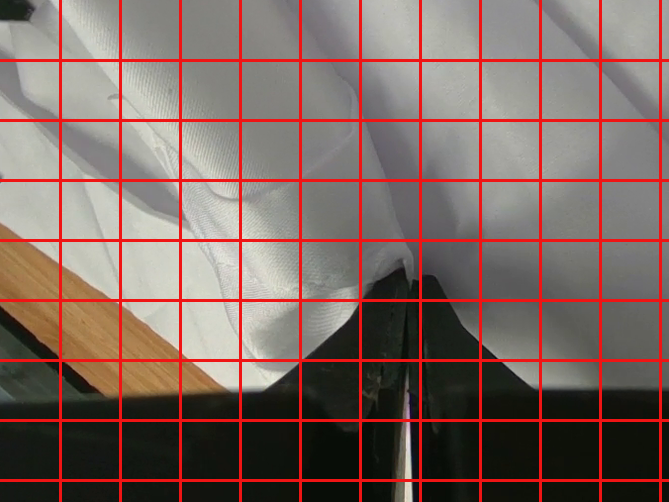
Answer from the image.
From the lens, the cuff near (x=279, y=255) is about 15.6 centimetres away.
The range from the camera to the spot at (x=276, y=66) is 14.5 centimetres.
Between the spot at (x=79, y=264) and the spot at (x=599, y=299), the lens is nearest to the spot at (x=599, y=299).
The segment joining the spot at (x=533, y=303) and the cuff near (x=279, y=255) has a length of 6.3 centimetres.
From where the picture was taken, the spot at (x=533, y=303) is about 15.5 centimetres away.
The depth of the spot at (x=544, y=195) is 13.6 centimetres.
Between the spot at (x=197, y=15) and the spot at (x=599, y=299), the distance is 11.1 centimetres.
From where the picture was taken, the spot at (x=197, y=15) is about 14.1 centimetres away.
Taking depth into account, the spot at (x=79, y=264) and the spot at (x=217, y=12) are 17.6 centimetres apart.
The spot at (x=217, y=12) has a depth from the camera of 14.2 centimetres.
